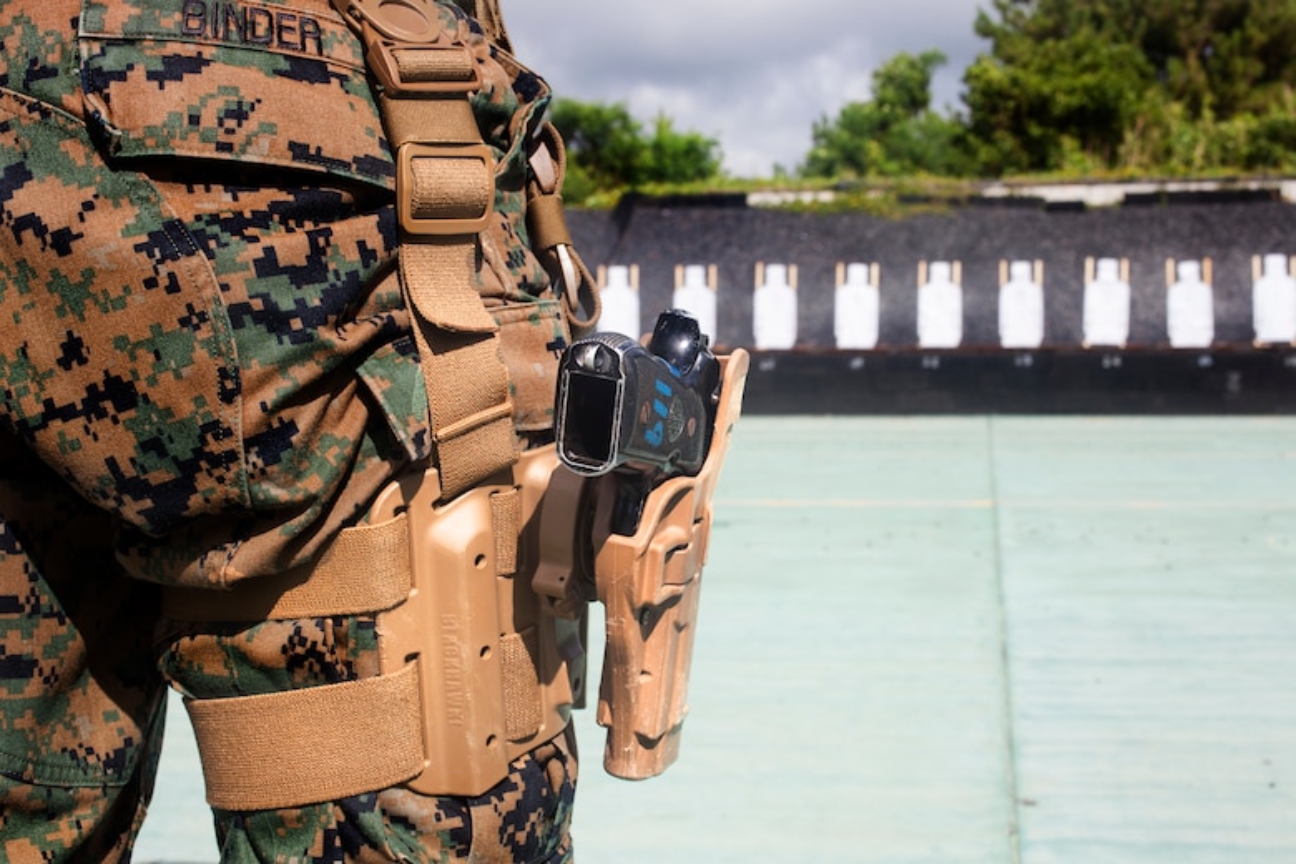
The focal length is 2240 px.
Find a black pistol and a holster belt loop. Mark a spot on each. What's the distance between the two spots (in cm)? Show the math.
Black pistol: at (638, 409), depth ≈ 103.5 cm
Holster belt loop: at (309, 741), depth ≈ 104.5 cm
Difference across the image ≈ 21.8 cm
Depth difference = 104.5 − 103.5 = 1.0 cm
Total distance = √(difference across the image² + depth difference²) = √(21.8² + 1.0²) = 21.8 cm
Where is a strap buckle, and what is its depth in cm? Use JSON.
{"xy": [444, 188], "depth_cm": 103.0}
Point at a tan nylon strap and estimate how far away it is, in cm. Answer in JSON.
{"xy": [449, 268], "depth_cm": 104.7}
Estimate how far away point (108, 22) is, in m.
0.98
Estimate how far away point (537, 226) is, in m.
1.18
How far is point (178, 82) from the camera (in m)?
0.99
